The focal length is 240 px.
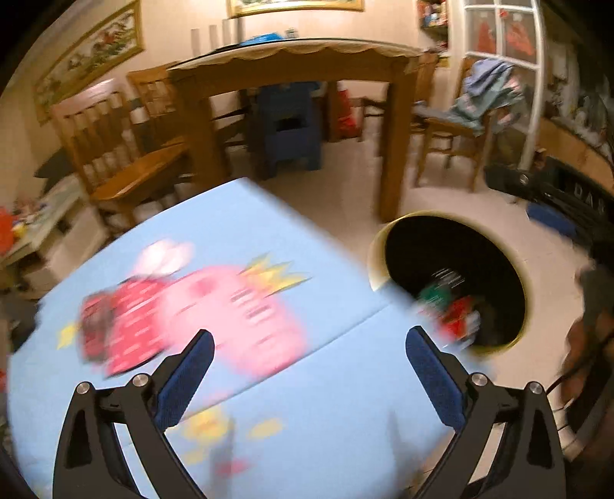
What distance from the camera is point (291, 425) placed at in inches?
4.93

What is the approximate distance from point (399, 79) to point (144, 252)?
84.6 cm

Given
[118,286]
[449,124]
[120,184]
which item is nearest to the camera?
[118,286]

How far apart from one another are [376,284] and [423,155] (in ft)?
3.955

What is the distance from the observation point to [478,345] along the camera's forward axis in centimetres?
29.3

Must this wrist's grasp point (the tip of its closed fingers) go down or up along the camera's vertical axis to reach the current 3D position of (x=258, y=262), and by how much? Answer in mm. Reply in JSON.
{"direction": "up", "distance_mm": 37}

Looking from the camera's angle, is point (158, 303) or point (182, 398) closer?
point (182, 398)

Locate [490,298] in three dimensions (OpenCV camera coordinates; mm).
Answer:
(307, 56, 307)

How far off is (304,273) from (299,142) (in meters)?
1.289

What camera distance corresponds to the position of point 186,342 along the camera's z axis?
0.175 m

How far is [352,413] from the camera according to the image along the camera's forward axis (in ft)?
0.426

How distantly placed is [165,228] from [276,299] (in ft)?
0.713

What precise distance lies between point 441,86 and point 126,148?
2297 mm

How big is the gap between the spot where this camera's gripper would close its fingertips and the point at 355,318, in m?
0.070

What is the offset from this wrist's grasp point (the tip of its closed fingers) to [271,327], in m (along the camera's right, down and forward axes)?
(-0.030, 0.016, 0.055)

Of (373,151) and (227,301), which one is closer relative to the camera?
(227,301)

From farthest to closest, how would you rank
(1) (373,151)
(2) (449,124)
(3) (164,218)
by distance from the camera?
(1) (373,151) > (2) (449,124) > (3) (164,218)

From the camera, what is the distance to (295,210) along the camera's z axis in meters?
1.135

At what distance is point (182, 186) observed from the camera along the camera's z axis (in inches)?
54.75

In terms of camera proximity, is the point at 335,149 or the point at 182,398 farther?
the point at 335,149

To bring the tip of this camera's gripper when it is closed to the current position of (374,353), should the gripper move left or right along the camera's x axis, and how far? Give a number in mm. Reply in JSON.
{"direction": "right", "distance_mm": 49}

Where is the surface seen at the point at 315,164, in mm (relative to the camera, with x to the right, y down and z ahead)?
(42, -645, 1419)

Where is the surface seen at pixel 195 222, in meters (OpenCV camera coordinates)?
(-0.160, -0.060, 0.301)

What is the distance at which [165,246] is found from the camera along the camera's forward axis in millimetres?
268

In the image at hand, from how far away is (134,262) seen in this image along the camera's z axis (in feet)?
0.816

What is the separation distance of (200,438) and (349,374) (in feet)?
0.383

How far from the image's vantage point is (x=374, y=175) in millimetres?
1360
